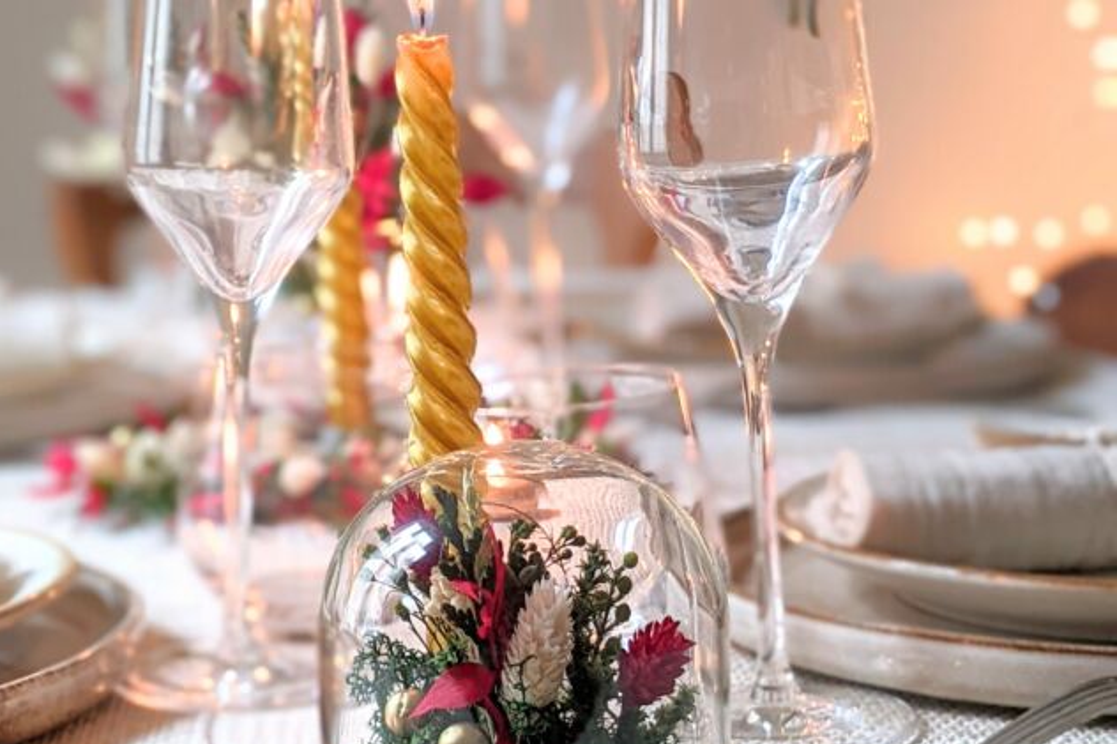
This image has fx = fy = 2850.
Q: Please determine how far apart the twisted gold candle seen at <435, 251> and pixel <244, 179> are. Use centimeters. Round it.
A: About 22 centimeters, straight-line.
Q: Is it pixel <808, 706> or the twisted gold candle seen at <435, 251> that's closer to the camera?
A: the twisted gold candle seen at <435, 251>
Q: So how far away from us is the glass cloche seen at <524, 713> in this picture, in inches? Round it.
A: Roughly 26 inches from the viewpoint.
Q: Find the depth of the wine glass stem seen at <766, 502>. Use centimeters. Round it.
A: Around 88 centimeters.
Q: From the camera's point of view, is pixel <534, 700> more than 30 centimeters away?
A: Yes
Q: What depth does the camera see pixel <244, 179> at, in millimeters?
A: The camera is 910 millimeters from pixel <244, 179>.
